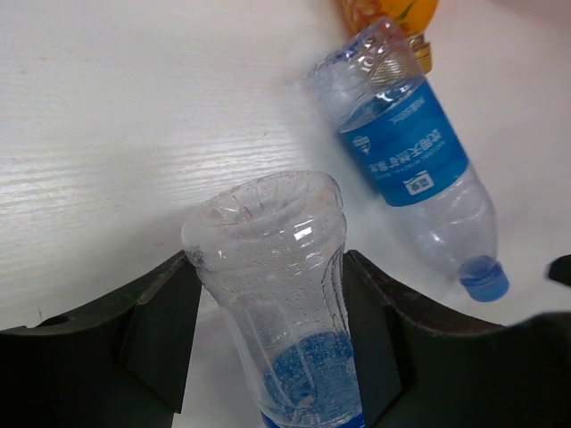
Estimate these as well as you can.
Is more or less of the orange bottle at (413, 15) found on the photo's right half than on its left half? -> More
If x were measured leftward from the right edge, which of the orange bottle at (413, 15) and the image centre would have the higher x, the object or the centre? -> The centre
